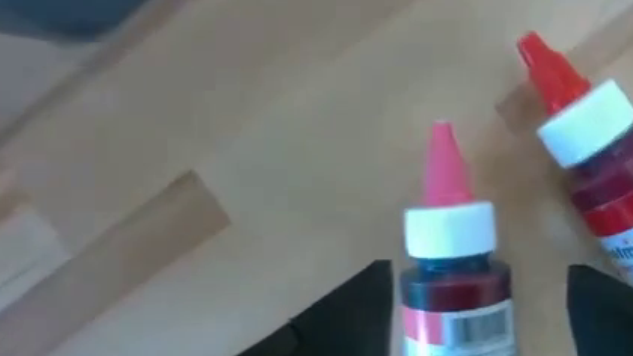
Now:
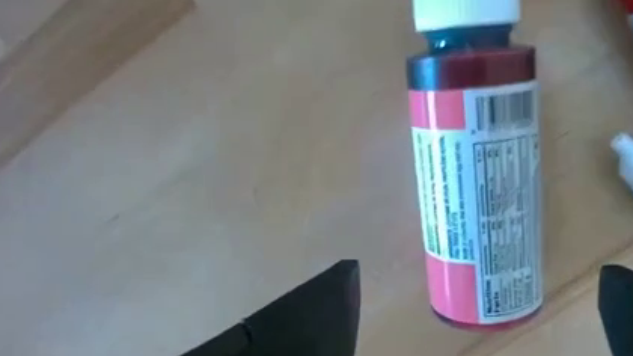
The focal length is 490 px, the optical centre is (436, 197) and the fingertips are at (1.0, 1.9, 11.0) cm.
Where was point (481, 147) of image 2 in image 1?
out of view
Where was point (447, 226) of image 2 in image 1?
out of view
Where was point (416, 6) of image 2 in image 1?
[408, 236]
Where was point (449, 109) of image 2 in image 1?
[433, 327]
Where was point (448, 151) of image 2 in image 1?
out of view
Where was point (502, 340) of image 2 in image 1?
out of view
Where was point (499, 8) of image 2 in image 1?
[478, 242]
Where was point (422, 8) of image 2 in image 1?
[413, 239]
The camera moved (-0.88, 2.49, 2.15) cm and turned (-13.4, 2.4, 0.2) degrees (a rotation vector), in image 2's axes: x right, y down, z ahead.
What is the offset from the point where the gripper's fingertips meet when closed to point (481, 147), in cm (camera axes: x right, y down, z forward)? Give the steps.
In image 1: out of view, so can't triangulate
Estimated depth ≈ 11.9 cm
Right of the camera = (x − centre x) × depth / focal length = (481 − 436) × 11.9 / 490 = 1.1 cm
Down from the camera = (y − centre y) × depth / focal length = (147 − 197) × 11.9 / 490 = -1.2 cm
From the fingertips = (right, down, depth) − fingertips = (1.1, -1.2, 11.9) − (1.0, 1.9, 11.0) = (0.1, -3.1, 0.9) cm
Between the fingers? no
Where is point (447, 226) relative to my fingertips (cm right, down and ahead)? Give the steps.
In image 1: out of view, so can't triangulate
Estimated depth ≈ 12.6 cm
Right of the camera = (x − centre x) × depth / focal length = (447 − 436) × 12.6 / 490 = 0.3 cm
Down from the camera = (y − centre y) × depth / focal length = (226 − 197) × 12.6 / 490 = 0.7 cm
From the fingertips = (right, down, depth) − fingertips = (0.3, 0.7, 12.6) − (1.0, 1.9, 11.0) = (-0.7, -1.2, 1.6) cm
Between the fingers? no
